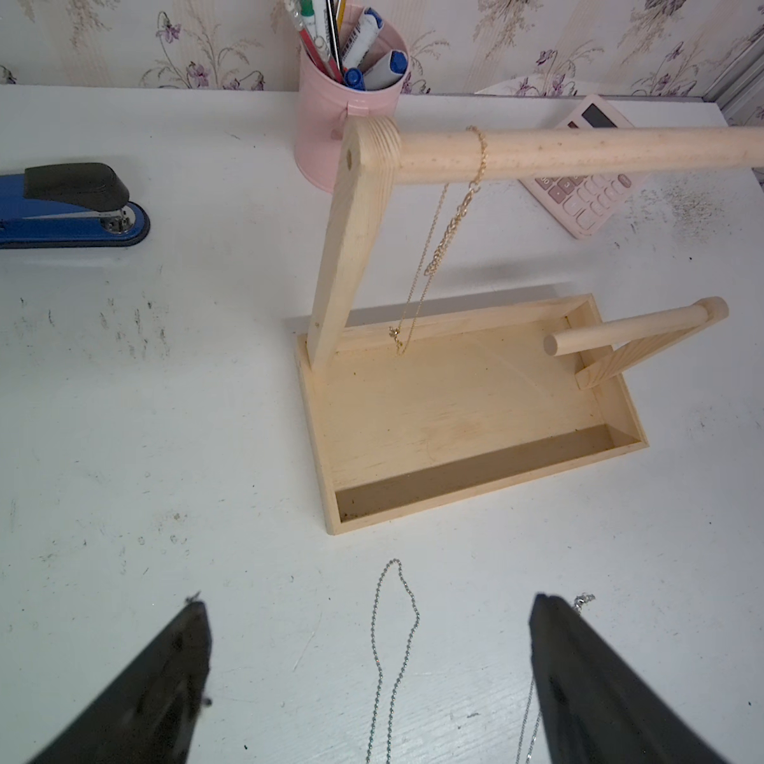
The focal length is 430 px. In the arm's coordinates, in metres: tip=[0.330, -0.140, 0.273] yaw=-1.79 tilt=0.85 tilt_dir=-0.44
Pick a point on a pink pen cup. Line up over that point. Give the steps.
Pink pen cup: pixel (328, 102)
Spot straight below the gripper: (299, 567)
Error right in the image ≈ -0.002 m
Error up in the image ≈ 0.334 m
Image right, in the arm's axes = (cos(yaw), sin(yaw)) = (cos(-1.79), sin(-1.79)) = (-0.217, -0.976)
Image up, in the arm's axes = (-sin(yaw), cos(yaw)) = (0.976, -0.217)
Move = error right × image right + error up × image up = -0.002 × (-0.217, -0.976) + 0.334 × (0.976, -0.217) = (0.326, -0.071) m
Target = tip + move = (0.330, -0.140) + (0.326, -0.071) = (0.656, -0.211) m
Distance to move = √(0.326² + (-0.071)²) = 0.334 m
Lined up already (within 0.02 m)? 0.334 ≥ 0.02, so no
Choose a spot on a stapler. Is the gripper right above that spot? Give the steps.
Stapler: pixel (61, 205)
Spot straight below the gripper: (299, 567)
Error right in the image ≈ -0.198 m
Error up in the image ≈ 0.247 m
Image right, in the arm's axes = (cos(yaw), sin(yaw)) = (cos(-1.79), sin(-1.79)) = (-0.217, -0.976)
Image up, in the arm's axes = (-sin(yaw), cos(yaw)) = (0.976, -0.217)
Move = error right × image right + error up × image up = -0.198 × (-0.217, -0.976) + 0.247 × (0.976, -0.217) = (0.284, 0.140) m
Target = tip + move = (0.330, -0.140) + (0.284, 0.140) = (0.614, 0.000) m
Distance to move = √(0.284² + 0.140²) = 0.317 m
Lined up (within 0.02 m)? 0.317 ≥ 0.02, so no
